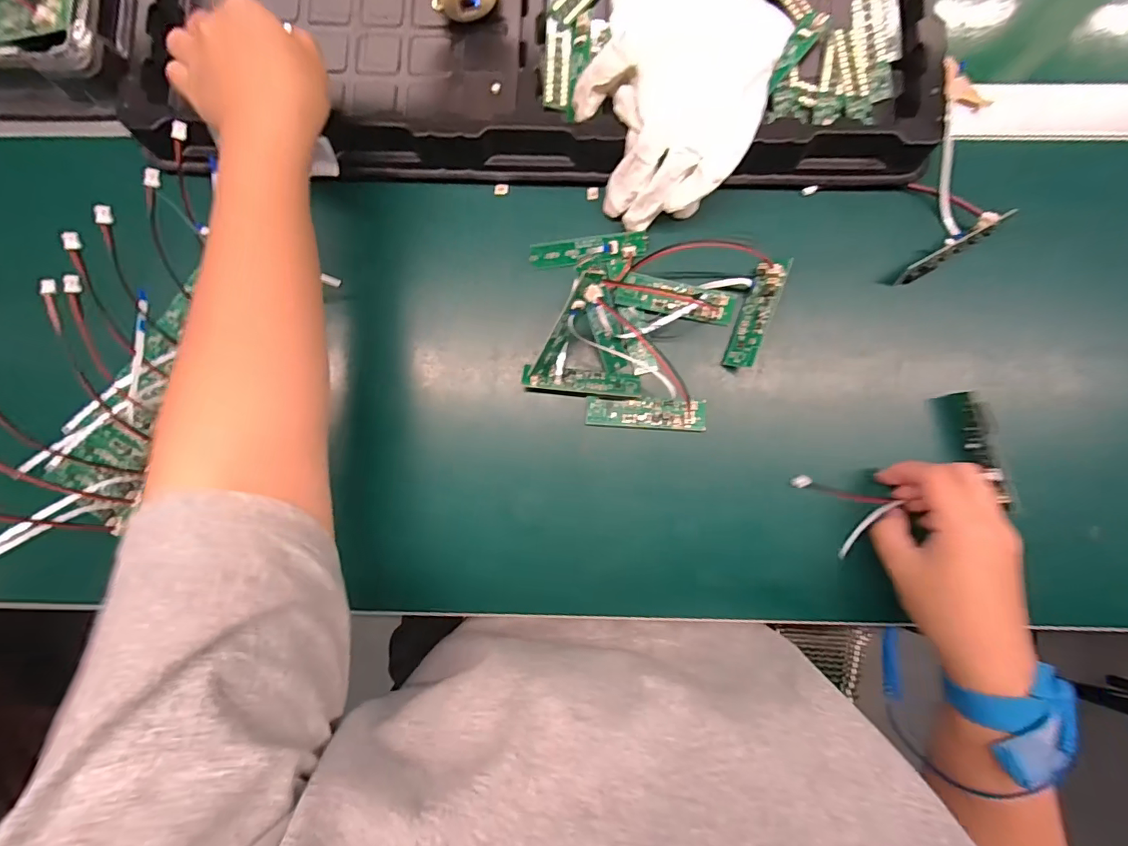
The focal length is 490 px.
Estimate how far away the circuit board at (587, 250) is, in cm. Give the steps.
Edges: (529, 256), (648, 243)
Real size: about 8.6 cm
Size in pixels = sqrt((648 - 529)^2 + (256 - 243)^2) = 120 px
Distance = focal length * real size / size in pixels = 490 * 8.6 / 120 = 35.1 cm
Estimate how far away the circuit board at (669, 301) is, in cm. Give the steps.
Edges: (614, 288), (733, 313)
Real size: about 8.5 cm
Size in pixels = sqrt((733 - 614)^2 + (313 - 288)^2) = 122 px
Distance = focal length * real size / size in pixels = 490 * 8.5 / 122 = 34.1 cm
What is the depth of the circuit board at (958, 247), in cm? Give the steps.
Edges: (898, 285), (1013, 209)
Real size: about 9.6 cm
Size in pixels = sqrt((1013 - 898)^2 + (285 - 209)^2) = 138 px
Distance = focal length * real size / size in pixels = 490 * 9.6 / 138 = 34.1 cm
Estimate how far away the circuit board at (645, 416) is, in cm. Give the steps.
Edges: (586, 411), (705, 417)
Real size: about 8.4 cm
Size in pixels = sqrt((705 - 586)^2 + (417 - 411)^2) = 119 px
Distance = focal length * real size / size in pixels = 490 * 8.4 / 119 = 34.6 cm
